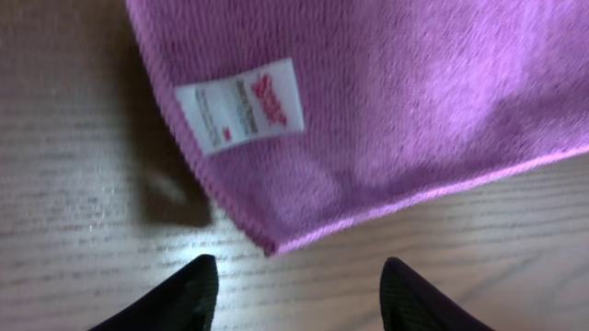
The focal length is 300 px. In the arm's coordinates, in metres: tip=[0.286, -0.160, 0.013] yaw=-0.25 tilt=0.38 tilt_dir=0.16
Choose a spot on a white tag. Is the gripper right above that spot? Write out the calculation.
White tag: at (242, 108)
Where the gripper would land: (273, 234)
Error right in the picture: about -0.010 m
Error up in the picture: about 0.049 m
Picture right, in the arm's axes = (cos(yaw), sin(yaw)) = (cos(-0.25), sin(-0.25)) = (0.969, -0.247)
Picture up, in the arm's axes = (-sin(yaw), cos(yaw)) = (0.247, 0.969)
Move = error right * picture right + error up * picture up = -0.010 * (0.969, -0.247) + 0.049 * (0.247, 0.969) = (0.002, 0.050) m
New position = tip + move = (0.286, -0.160) + (0.002, 0.050) = (0.288, -0.110) m
Length of the move = sqrt(0.002^2 + 0.050^2) = 0.050 m
Lined up (within 0.02 m)? 0.050 >= 0.02, so no
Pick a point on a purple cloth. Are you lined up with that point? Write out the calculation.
Purple cloth: at (444, 81)
Where the gripper would land: (273, 234)
Error right in the picture: about 0.068 m
Error up in the picture: about 0.057 m
Picture right, in the arm's axes = (cos(yaw), sin(yaw)) = (cos(-0.25), sin(-0.25)) = (0.969, -0.247)
Picture up, in the arm's axes = (-sin(yaw), cos(yaw)) = (0.247, 0.969)
Move = error right * picture right + error up * picture up = 0.068 * (0.969, -0.247) + 0.057 * (0.247, 0.969) = (0.080, 0.038) m
New position = tip + move = (0.286, -0.160) + (0.080, 0.038) = (0.366, -0.122) m
Length of the move = sqrt(0.080^2 + 0.038^2) = 0.089 m
Lined up (within 0.02 m)? 0.089 >= 0.02, so no
